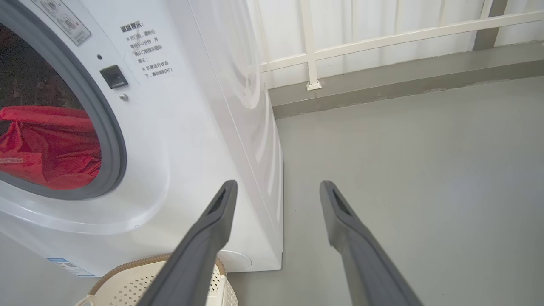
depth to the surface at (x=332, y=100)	0.96 meters
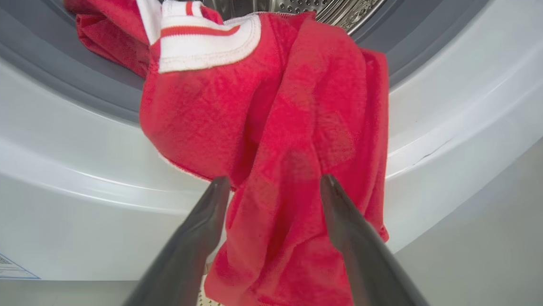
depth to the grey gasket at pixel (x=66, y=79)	0.14 meters
